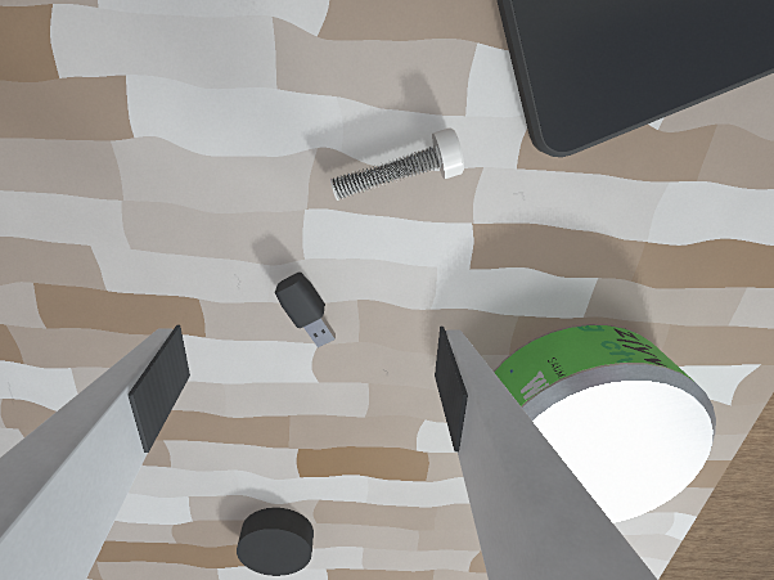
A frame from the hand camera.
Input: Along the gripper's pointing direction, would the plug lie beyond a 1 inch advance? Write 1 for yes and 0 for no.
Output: 1
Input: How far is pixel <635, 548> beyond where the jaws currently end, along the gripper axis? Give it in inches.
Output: ~2.5 inches
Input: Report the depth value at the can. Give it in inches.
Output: ~6.1 inches
